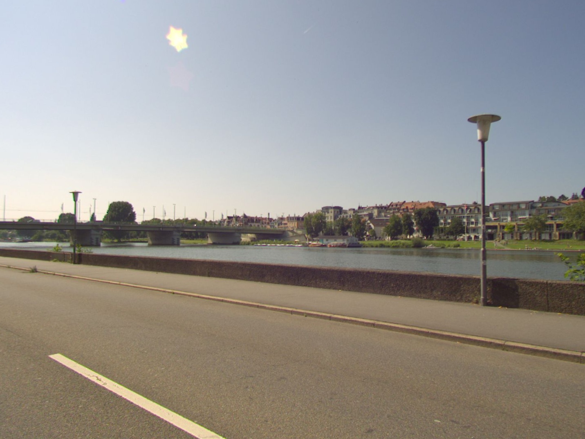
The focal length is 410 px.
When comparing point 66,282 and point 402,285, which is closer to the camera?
point 402,285

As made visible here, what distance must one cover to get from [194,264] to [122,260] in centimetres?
574

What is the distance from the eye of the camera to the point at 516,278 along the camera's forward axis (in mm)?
8313

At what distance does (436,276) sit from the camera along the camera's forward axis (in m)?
9.39

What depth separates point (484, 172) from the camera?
8731 millimetres

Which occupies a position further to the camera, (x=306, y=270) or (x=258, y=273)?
(x=258, y=273)

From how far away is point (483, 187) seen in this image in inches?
340

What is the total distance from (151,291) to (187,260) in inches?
173

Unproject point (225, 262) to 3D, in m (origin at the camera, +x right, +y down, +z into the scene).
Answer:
(-2.36, 1.49, 14.28)

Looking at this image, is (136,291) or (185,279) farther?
(185,279)

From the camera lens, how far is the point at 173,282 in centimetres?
1375

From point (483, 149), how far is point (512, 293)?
9.72ft

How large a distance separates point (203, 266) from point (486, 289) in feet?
32.3

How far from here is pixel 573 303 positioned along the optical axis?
775cm

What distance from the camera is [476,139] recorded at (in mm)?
8633

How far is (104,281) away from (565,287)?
44.2ft

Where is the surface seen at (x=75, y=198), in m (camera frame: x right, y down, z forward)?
(-12.15, -1.13, 22.64)

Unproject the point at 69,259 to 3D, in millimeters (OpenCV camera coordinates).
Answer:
(-12751, 2228, 23168)

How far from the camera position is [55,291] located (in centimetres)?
1176

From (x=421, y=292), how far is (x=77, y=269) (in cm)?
1742

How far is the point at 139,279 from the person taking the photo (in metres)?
15.0

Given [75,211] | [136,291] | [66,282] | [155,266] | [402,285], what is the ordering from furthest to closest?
[75,211], [155,266], [66,282], [136,291], [402,285]

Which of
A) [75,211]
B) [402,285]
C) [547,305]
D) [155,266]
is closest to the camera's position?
[547,305]
